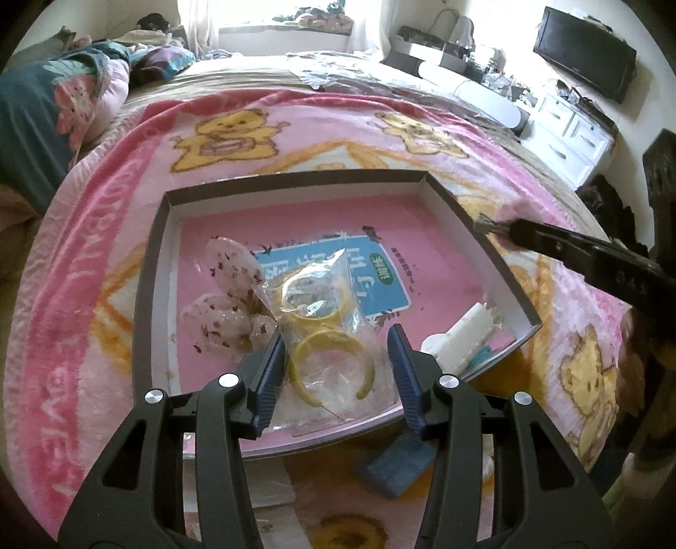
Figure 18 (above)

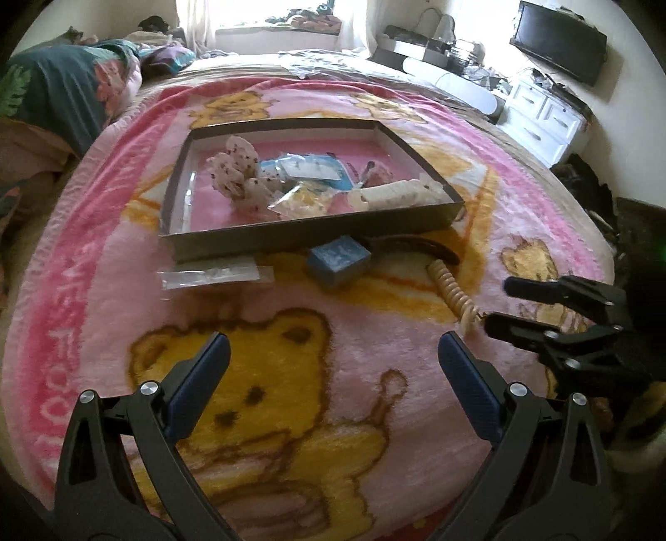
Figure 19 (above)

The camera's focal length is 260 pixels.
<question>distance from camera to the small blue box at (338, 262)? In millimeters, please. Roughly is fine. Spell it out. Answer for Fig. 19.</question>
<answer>one hundred eighty-eight millimetres</answer>
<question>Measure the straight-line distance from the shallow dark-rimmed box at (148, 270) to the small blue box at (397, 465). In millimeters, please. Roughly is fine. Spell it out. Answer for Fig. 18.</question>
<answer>two hundred twelve millimetres</answer>
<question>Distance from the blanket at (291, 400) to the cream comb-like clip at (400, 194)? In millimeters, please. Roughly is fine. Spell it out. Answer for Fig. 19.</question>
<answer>two hundred three millimetres</answer>
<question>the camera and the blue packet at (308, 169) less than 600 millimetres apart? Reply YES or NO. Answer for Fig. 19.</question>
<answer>YES</answer>
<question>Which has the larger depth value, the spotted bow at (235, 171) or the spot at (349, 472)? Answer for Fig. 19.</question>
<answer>the spotted bow at (235, 171)</answer>
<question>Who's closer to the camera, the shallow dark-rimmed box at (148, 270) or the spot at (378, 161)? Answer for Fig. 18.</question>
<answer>the shallow dark-rimmed box at (148, 270)</answer>
